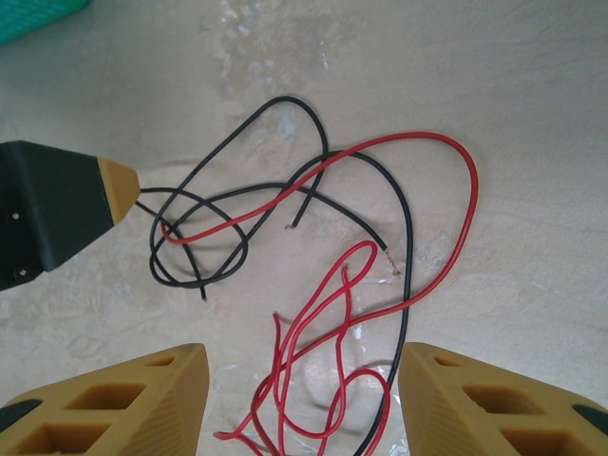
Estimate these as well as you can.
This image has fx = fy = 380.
Query: Give me the depth of pixel (391, 367). Measure in mm. Number only.
Result: 212
Query: Report the depth value at pixel (427, 439). Measure in mm. Number only.
Result: 75
Query: Distance of pixel (409, 313) from the lens (mm)? Number only.
Result: 208
Query: Pixel (161, 407) closer than pixel (559, 199)?
Result: Yes.
Query: How far away does pixel (529, 313) sit from the point where this was shot (mm)? Number only.
Result: 184
